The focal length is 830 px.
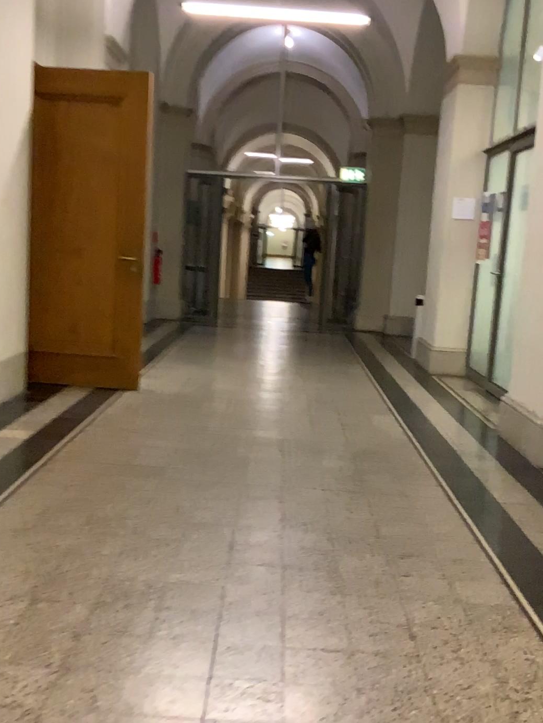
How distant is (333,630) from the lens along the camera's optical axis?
101 inches

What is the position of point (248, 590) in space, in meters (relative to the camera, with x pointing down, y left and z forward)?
(0.77, 0.08, 2.81)

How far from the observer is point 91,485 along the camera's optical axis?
380 cm

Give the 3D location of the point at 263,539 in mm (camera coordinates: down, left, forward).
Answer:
(704, 32, 3284)

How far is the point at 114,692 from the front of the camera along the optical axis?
214cm

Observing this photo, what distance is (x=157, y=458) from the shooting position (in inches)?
170

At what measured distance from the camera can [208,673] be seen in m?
2.27

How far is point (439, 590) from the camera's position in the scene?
291 cm

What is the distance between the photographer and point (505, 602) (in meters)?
2.85

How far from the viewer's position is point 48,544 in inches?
121

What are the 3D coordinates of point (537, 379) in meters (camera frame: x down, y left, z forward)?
(0.11, -1.54, 4.86)

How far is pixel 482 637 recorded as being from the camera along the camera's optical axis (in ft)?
8.48
